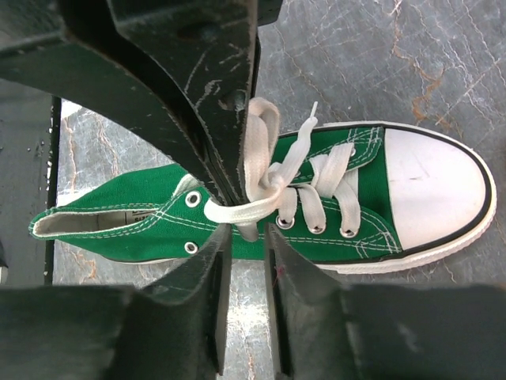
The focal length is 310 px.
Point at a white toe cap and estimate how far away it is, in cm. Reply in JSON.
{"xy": [436, 182], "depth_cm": 16.1}
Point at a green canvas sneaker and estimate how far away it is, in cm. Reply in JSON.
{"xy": [368, 197], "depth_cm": 16.6}
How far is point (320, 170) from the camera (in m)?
0.165
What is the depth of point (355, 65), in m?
0.225
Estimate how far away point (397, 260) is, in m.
0.167
